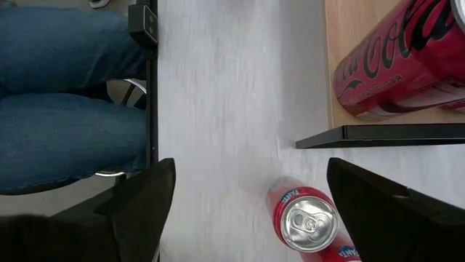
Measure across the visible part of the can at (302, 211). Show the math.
Real size ≈ 6.2 cm
Opposite edges: (286, 244), (314, 188)
Size in the image = √((314 − 286)² + (244 − 188)²) = 63 px
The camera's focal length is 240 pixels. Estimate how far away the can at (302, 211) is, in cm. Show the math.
Distance from the camera = focal length × real size / size in the image = 240 × 6.2 / 63 = 23.6 cm
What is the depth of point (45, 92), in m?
0.52
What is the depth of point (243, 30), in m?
0.38
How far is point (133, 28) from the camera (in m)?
0.34
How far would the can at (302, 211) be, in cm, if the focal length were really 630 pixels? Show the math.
Distance from the camera = focal length × real size / size in the image = 630 × 6.2 / 63 = 62.0 cm
